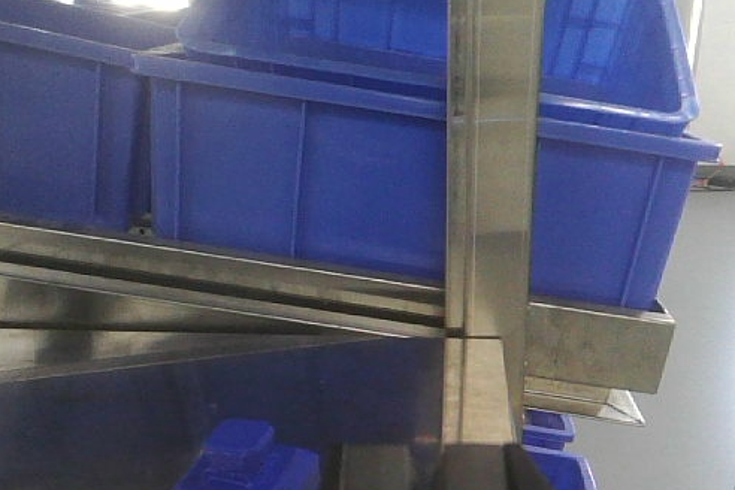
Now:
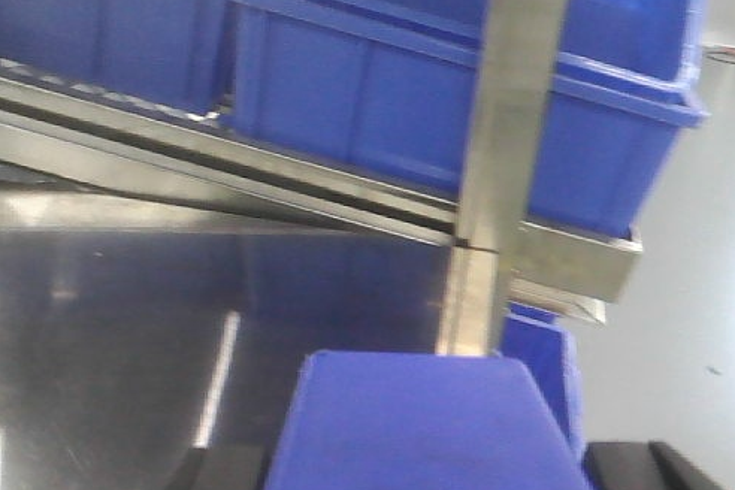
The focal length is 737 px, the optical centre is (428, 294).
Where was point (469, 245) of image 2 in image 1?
[465, 334]
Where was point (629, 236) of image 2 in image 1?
[658, 309]
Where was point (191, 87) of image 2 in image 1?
[104, 202]
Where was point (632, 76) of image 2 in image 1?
[628, 111]
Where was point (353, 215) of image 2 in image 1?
[313, 316]
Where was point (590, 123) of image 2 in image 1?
[589, 170]
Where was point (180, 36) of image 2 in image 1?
[84, 139]
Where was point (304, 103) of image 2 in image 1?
[239, 192]
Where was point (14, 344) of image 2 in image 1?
out of view
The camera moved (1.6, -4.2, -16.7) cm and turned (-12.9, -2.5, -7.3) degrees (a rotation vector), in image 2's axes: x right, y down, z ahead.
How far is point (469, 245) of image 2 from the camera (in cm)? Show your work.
Same point in image 1: (465, 334)
Lens distortion: small
With the camera's turn undone = (465, 334) rotated by (12.9, 2.5, 7.3) degrees = (503, 174)
Disparity in y = 174 - 245 = -71 px
Pixels from centre = 174 - 294 = -120 px
Depth = (focal length * move down - pixels from centre * move ahead) / disparity = (737 * (-4.2) - (-120) * (-16.7)) / (-71) = (-3095.4 - 2004) / (-71) = -5099.4 / (-71) = 71.8 cm
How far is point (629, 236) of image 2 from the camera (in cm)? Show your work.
Same point in image 1: (658, 309)
Lens distortion: small
With the camera's turn undone = (658, 309) rotated by (12.9, 2.5, 7.3) degrees = (705, 173)
Disparity in x = 705 - 629 = 76 px
Pixels from centre = 705 - 428 = 277 px
Depth = (focal length * move right - pixels from centre * move ahead) / disparity = (737 * 1.6 - 277 * (-16.7)) / 76 = (1179.2 - (-4625.9)) / 76 = 5805.1 / 76 = 76.4 cm
